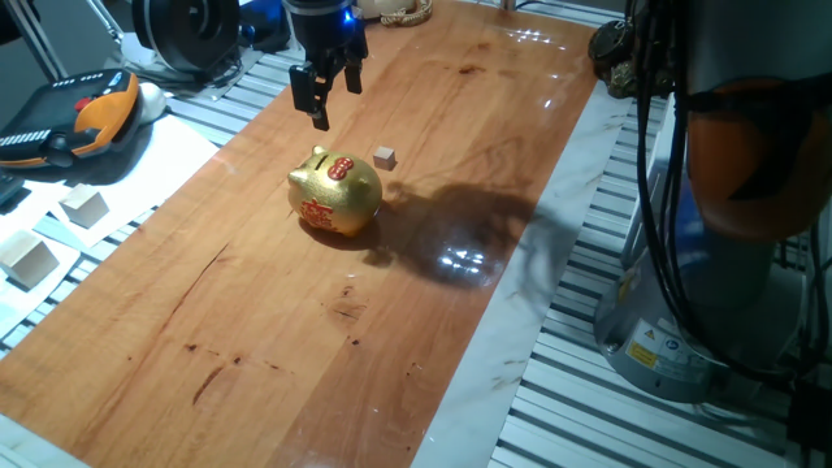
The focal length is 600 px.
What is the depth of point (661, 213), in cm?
70.2
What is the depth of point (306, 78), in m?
0.723
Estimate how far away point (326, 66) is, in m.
0.756
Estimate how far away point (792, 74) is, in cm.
44.7
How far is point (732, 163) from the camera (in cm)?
48.6
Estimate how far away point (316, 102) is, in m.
0.768
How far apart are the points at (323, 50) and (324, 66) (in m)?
0.022
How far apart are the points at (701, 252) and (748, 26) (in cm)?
28.3
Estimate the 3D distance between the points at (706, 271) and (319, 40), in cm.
51.6
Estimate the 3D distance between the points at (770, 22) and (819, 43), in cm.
3.8
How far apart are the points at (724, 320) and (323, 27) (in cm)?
56.6
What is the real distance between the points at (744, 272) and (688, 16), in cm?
30.2
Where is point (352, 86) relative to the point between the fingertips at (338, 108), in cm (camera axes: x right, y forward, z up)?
1.8, 1.7, 3.5
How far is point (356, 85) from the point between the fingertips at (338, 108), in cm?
4.5
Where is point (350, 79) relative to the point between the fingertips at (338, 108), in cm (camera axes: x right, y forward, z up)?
1.5, 1.1, 4.3
